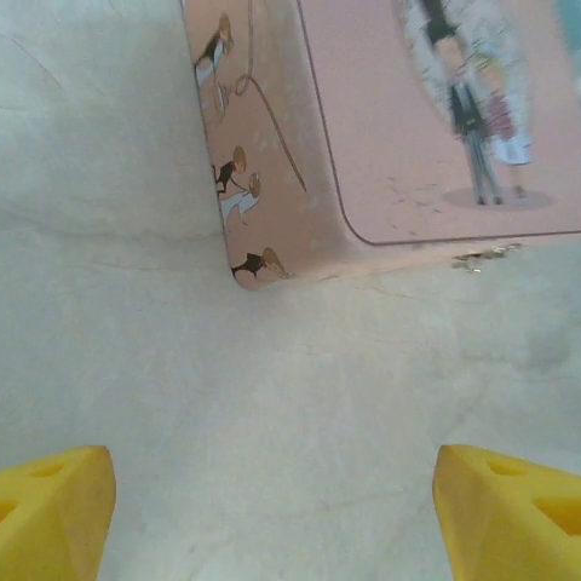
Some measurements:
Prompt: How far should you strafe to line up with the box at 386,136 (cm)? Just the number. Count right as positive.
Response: 4.7

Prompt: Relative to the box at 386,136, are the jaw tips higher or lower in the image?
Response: lower

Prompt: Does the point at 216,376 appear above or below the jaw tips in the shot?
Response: above

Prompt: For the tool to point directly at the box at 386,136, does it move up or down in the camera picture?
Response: up

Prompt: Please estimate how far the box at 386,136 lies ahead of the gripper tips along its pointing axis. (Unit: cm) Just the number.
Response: 13.3

